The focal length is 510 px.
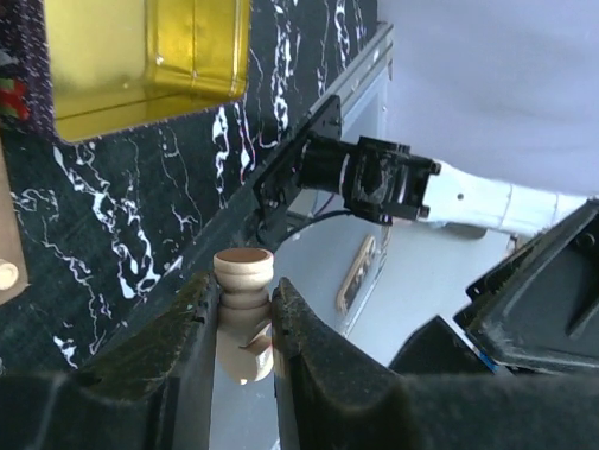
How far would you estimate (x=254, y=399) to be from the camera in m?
0.71

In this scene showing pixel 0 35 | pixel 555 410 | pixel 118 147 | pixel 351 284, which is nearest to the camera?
pixel 555 410

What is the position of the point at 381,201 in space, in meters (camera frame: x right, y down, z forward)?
(0.084, -0.025, 0.545)

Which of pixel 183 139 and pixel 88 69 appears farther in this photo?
pixel 183 139

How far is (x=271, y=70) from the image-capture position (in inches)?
19.74

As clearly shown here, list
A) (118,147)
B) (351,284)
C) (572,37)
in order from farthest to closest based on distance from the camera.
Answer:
(351,284) > (572,37) > (118,147)

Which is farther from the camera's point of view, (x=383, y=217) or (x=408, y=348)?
(x=383, y=217)

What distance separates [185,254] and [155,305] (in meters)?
0.05

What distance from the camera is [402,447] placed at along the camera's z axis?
31 mm

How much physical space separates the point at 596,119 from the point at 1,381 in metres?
0.82

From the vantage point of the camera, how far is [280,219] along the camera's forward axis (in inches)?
23.72

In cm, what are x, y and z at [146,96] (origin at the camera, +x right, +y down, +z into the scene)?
(-10.7, -8.9, 34.7)

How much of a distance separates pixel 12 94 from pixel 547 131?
2.377 feet

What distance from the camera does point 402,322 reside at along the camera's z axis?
108.6cm

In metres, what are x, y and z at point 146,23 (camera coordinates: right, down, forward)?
(-0.102, -0.135, 0.332)

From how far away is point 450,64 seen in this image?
0.76m

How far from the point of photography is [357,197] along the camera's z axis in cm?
55.5

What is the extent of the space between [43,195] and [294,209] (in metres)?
0.37

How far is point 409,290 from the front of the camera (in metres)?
1.11

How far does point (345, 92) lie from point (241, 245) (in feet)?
0.90

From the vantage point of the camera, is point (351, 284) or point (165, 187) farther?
point (351, 284)

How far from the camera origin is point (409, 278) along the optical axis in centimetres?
112.0

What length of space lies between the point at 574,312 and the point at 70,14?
11.17 inches
